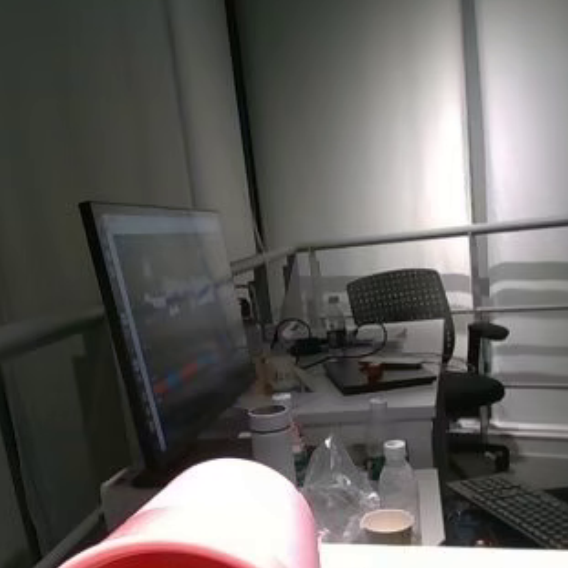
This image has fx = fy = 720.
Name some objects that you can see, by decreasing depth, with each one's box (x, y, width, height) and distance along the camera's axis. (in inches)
1. black office chair: [347, 268, 163, 209]; 112.1 in
2. black laptop: [325, 358, 112, 38]; 66.6 in
3. clear plastic bottle: [365, 396, 24, 86]; 54.1 in
4. clear plastic bottle: [272, 393, 37, 93]; 45.8 in
5. black computer monitor: [80, 203, 174, 268]; 43.8 in
6. clear plastic bag: [301, 435, 79, 107]; 42.9 in
7. white tumbler: [248, 404, 48, 80]; 42.8 in
8. clear plastic bottle: [378, 440, 42, 97]; 40.2 in
9. paper cup: [360, 510, 55, 36]; 38.5 in

